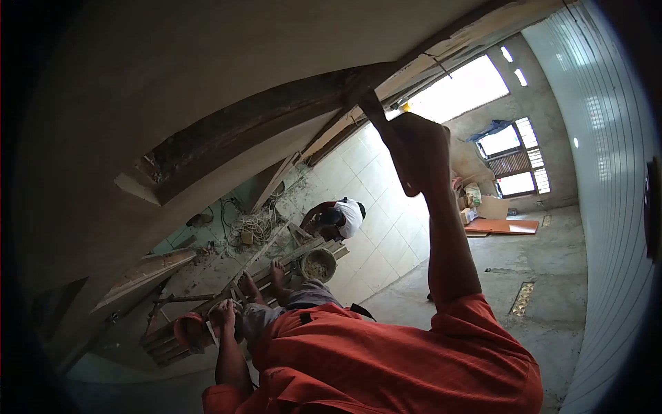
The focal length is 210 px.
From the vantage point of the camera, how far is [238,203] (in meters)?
2.056

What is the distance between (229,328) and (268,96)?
24.43 inches

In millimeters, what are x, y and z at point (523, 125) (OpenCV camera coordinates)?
(2749, -1243, 2009)

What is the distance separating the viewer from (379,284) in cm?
284.1

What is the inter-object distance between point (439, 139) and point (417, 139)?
1.19 inches

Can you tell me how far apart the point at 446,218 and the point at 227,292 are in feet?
4.114

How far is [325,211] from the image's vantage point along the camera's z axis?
2.151 meters

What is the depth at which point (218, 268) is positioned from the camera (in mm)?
1947

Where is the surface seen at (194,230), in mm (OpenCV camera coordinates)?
(-1539, 223, 1927)

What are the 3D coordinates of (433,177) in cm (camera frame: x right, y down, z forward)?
(12.7, -4.3, 25.7)

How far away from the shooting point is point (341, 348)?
0.261m

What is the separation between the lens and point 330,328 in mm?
340

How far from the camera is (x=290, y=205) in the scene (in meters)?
2.428

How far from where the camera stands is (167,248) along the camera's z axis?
5.464ft

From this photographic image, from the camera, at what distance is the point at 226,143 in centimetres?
24.8
